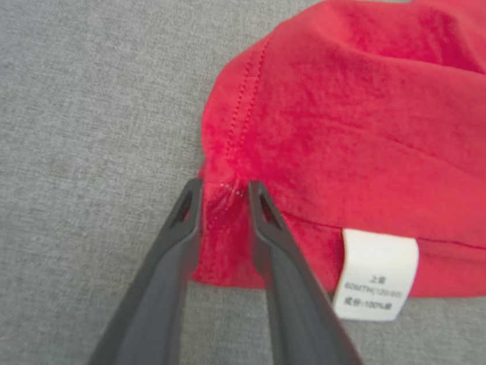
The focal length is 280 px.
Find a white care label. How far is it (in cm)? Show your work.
Position in the image: (375, 275)
Opposite edges: (369, 321), (382, 234)
Apparent size = √((382 - 369)² + (321 - 234)²) = 88 px
Physical size ≈ 3.0 cm
Depth = focal length · physical size / apparent size = 280 · 3.0 / 88 = 9.5 cm
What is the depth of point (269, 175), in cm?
10.6
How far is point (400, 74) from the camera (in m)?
0.102
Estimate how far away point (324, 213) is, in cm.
10.3
